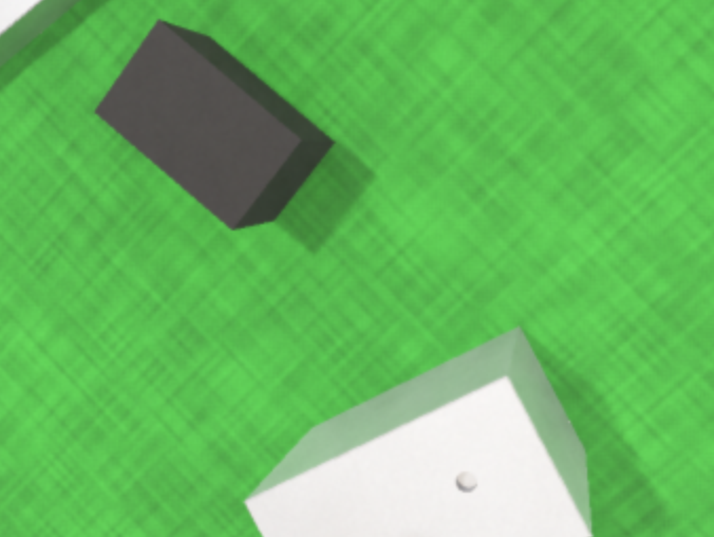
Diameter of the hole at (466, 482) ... 0.5 cm
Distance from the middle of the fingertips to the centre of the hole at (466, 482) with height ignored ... 0.7 cm
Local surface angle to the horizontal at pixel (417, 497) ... 0 deg
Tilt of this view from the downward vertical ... 14 deg
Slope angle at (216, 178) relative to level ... 0 deg
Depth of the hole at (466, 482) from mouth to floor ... 0.4 cm
